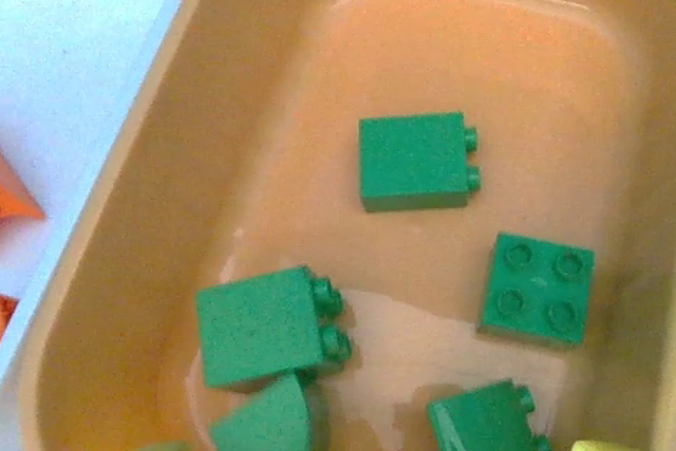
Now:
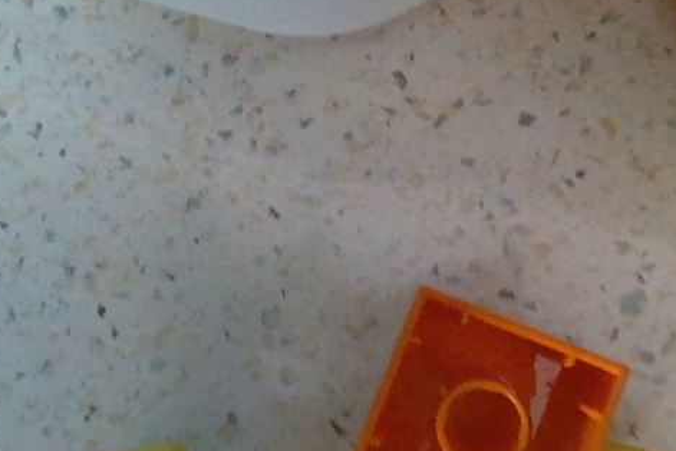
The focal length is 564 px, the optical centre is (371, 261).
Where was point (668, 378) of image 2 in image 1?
out of view
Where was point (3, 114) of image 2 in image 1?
out of view
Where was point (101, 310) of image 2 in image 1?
out of view
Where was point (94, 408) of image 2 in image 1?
out of view
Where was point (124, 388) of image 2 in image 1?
out of view
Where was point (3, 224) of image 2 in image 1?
out of view
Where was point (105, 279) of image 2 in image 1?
out of view
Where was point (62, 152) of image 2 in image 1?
out of view
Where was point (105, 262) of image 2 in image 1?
out of view
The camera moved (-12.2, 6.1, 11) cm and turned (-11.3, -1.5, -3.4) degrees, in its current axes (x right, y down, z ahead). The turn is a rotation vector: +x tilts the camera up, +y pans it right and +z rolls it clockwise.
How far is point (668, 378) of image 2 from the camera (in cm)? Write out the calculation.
Same point in image 1: out of view, so can't triangulate
Depth: about 9.9 cm
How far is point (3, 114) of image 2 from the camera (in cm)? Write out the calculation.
Same point in image 1: out of view, so can't triangulate
Depth: about 12.2 cm
